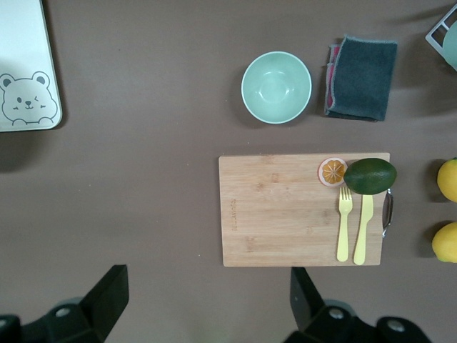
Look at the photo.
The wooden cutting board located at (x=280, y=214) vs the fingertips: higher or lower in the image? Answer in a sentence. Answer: The wooden cutting board located at (x=280, y=214) is higher in the image.
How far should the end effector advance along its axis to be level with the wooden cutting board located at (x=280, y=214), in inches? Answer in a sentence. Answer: Along the gripper's pointing direction, the wooden cutting board located at (x=280, y=214) lies ahead of the fingertips by 15.5 in.
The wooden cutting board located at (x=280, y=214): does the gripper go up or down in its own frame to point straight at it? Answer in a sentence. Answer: In gripper coordinates, the vertical direction toward the wooden cutting board located at (x=280, y=214) is down.
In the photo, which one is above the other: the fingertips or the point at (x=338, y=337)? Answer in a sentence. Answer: The fingertips appear above the point at (x=338, y=337) in the photo.
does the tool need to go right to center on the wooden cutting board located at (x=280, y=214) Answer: yes
